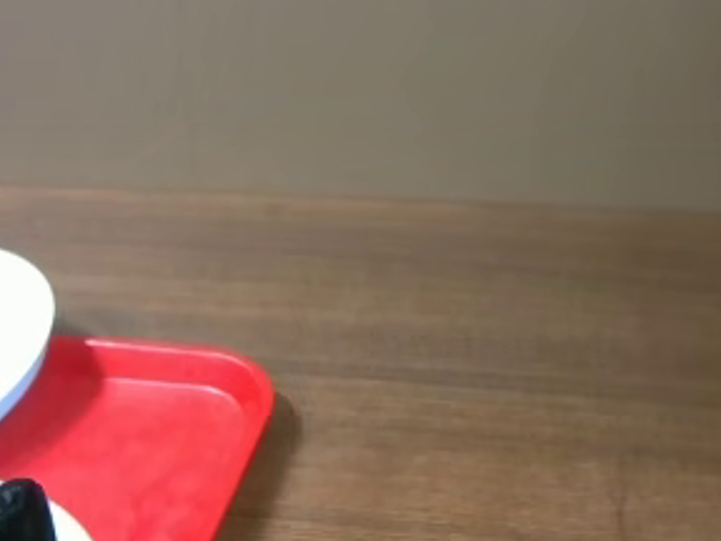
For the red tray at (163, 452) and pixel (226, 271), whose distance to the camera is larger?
Pixel (226, 271).
